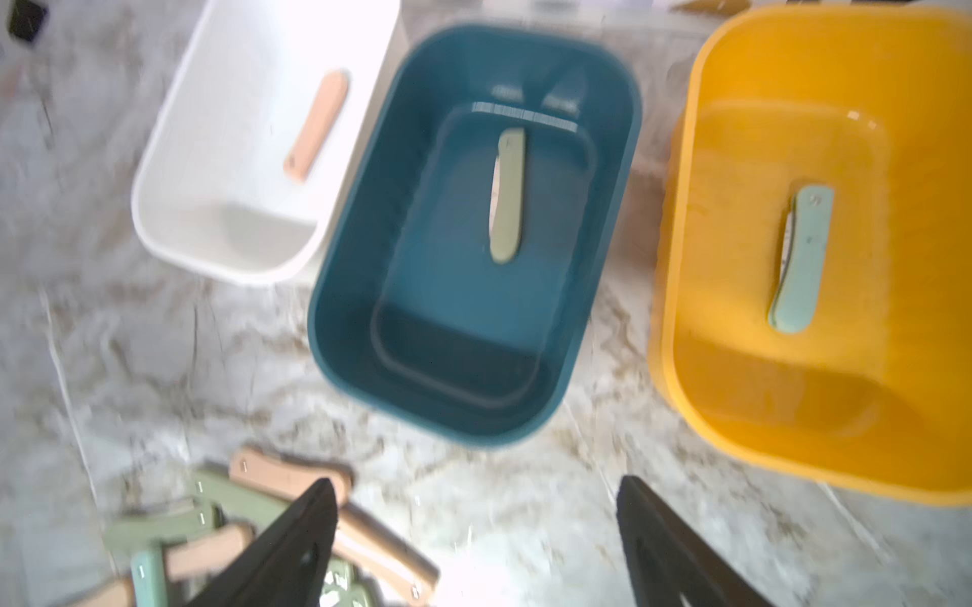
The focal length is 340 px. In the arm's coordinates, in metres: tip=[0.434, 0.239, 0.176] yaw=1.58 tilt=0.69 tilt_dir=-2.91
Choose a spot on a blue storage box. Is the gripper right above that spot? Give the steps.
Blue storage box: at (447, 336)
Where the gripper would land: (510, 440)
Offset right in the image ≈ -0.053 m
Offset up in the image ≈ 0.060 m
Image right, in the arm's axes = (cos(yaw), sin(yaw)) = (cos(1.58), sin(1.58)) = (-0.009, 1.000)
Image up, in the arm's axes = (-sin(yaw), cos(yaw)) = (-1.000, -0.009)
Move = offset right * image right + offset up * image up = -0.053 * (-0.009, 1.000) + 0.060 * (-1.000, -0.009) = (-0.060, -0.054) m
Target = tip + move = (0.434, 0.239) + (-0.060, -0.054) = (0.374, 0.185) m
Length of the move = sqrt((-0.060)^2 + (-0.054)^2) = 0.081 m
Lined up (within 0.02 m)? 0.081 >= 0.02, so no
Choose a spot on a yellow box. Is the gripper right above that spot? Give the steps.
Yellow box: at (832, 93)
Where the gripper would land: (510, 440)
Offset right in the image ≈ 0.220 m
Offset up in the image ≈ 0.212 m
Image right, in the arm's axes = (cos(yaw), sin(yaw)) = (cos(1.58), sin(1.58)) = (-0.009, 1.000)
Image up, in the arm's axes = (-sin(yaw), cos(yaw)) = (-1.000, -0.009)
Move = offset right * image right + offset up * image up = 0.220 * (-0.009, 1.000) + 0.212 * (-1.000, -0.009) = (-0.214, 0.218) m
Target = tip + move = (0.434, 0.239) + (-0.214, 0.218) = (0.220, 0.457) m
Length of the move = sqrt((-0.214)^2 + 0.218^2) = 0.305 m
Lined up (within 0.02 m)? 0.305 >= 0.02, so no
